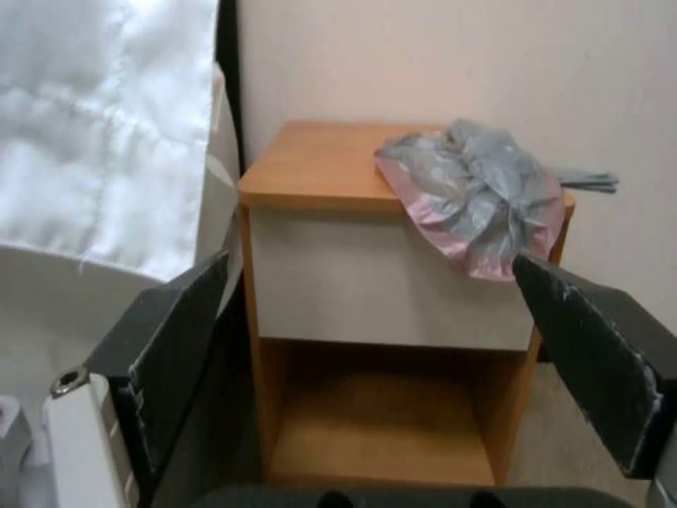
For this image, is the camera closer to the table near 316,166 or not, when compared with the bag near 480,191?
no
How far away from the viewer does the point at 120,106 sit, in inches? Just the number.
5
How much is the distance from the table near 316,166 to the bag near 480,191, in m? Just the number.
0.21
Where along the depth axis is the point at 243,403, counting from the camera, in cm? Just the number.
74
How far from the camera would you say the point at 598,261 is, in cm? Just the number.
77
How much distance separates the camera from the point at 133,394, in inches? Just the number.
3
